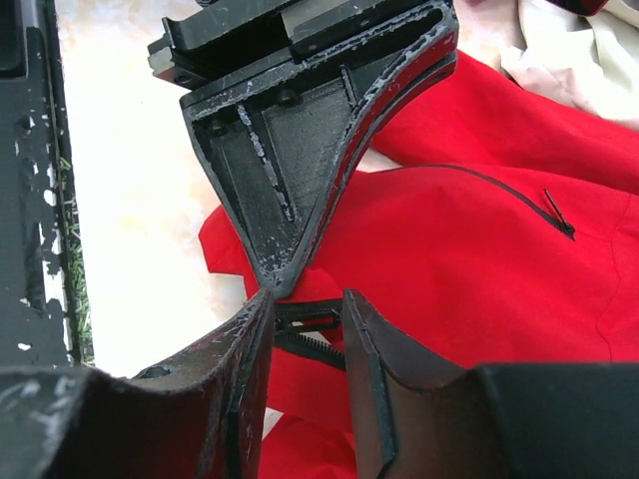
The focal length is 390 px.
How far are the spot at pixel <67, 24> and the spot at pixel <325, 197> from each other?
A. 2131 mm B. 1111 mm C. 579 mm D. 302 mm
D.
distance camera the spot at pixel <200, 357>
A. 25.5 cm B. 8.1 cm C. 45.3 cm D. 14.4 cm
B.
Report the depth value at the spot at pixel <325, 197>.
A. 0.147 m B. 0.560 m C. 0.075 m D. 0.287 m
A.
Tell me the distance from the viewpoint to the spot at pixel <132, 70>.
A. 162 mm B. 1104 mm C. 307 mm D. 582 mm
C.
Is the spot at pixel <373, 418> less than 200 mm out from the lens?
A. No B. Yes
B.
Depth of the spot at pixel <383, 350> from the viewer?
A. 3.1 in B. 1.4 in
A.
